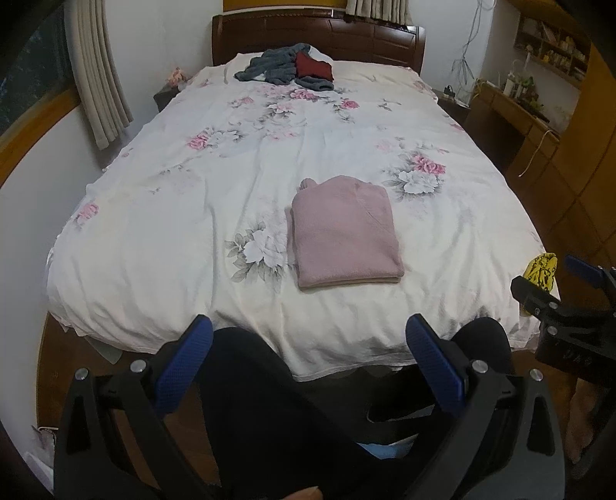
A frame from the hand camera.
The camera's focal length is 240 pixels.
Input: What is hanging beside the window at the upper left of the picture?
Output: A curtain is hanging there.
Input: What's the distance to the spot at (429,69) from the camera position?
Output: Its depth is about 154.9 centimetres.
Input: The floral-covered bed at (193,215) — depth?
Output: Looks like 55.0 centimetres.
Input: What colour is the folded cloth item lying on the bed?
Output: It is a dusty pink colour.
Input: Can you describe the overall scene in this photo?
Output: The photo shows a bedroom with a large bed under a pale, flower-patterned cover, with a folded cloth item lying on it and a heap of dark clothing near the headboard. Curtains hang by a window on the left, and wooden furniture with a cluttered shelf stands on the right. Black gripper parts with blue pads and someone's dark-clad legs are visible in the foreground.
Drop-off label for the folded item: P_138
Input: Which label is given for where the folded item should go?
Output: The label given is P_138.
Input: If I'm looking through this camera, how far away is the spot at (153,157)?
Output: Close to 69.1 centimetres.
